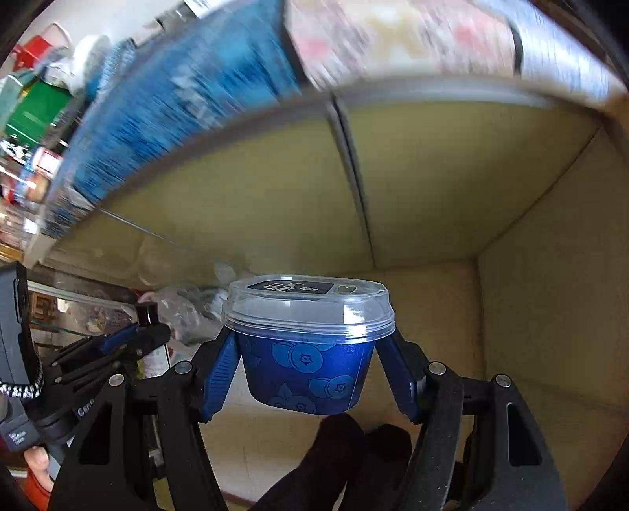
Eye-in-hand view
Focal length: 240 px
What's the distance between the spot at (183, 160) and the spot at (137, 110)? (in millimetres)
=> Approx. 65 mm.
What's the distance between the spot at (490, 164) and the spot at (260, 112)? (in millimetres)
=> Approx. 227 mm.
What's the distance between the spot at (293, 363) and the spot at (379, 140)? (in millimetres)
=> Approx. 169 mm.
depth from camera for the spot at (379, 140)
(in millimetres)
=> Approx. 169 mm.
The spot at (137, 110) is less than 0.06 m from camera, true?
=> No.
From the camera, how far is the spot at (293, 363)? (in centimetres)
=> Approx. 9.1 cm.
